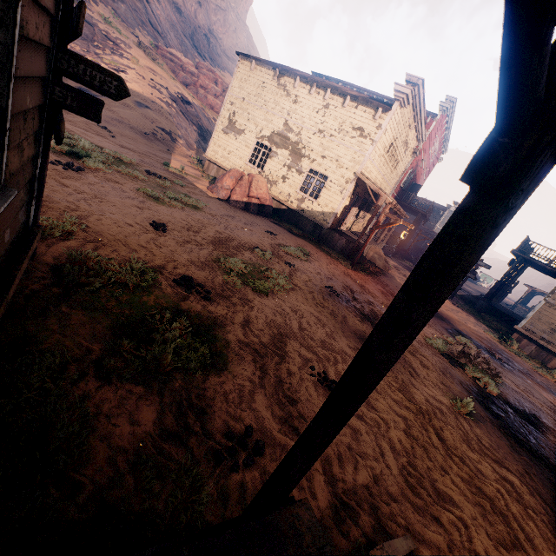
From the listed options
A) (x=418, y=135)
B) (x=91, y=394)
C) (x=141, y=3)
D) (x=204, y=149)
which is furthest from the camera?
(x=141, y=3)

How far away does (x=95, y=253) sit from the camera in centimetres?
455

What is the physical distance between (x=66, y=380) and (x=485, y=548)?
5.11 m

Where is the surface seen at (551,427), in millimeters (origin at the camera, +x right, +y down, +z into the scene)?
(7367, 4041, 7496)

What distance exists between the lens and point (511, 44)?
30.2 inches

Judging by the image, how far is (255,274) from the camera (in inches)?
301

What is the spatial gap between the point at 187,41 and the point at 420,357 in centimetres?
6495

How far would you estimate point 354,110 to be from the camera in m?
14.0

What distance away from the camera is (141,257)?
538 centimetres

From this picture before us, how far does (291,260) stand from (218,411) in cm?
747

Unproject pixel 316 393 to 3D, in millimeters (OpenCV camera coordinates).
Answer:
(609, 1815, 4383)

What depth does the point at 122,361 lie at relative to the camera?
3.24 meters

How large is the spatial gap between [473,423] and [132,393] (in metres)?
6.55

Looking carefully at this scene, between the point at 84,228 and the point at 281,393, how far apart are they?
4804 millimetres

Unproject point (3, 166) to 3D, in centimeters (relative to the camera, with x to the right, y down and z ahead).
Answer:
(-157, -64, 159)

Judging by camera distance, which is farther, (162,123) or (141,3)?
(141,3)

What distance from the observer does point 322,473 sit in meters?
3.21

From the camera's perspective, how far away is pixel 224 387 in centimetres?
363

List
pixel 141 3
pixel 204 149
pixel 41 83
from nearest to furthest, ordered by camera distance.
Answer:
1. pixel 41 83
2. pixel 204 149
3. pixel 141 3

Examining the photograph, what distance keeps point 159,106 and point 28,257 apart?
27.6 m

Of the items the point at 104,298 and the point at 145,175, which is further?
the point at 145,175

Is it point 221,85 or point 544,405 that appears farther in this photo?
point 221,85

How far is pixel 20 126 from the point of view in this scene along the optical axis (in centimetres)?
192
